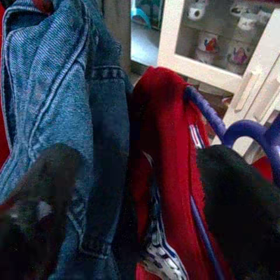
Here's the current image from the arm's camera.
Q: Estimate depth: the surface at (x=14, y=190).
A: About 66 mm.
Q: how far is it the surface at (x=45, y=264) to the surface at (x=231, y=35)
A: They're about 877 mm apart.
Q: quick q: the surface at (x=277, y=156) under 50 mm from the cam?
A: no
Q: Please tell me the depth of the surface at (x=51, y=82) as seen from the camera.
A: Looks like 118 mm.
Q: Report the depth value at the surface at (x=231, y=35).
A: Looks like 789 mm.
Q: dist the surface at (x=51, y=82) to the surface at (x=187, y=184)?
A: Close to 142 mm.
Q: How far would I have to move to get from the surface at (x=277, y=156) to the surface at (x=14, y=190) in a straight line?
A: The distance is about 123 mm.
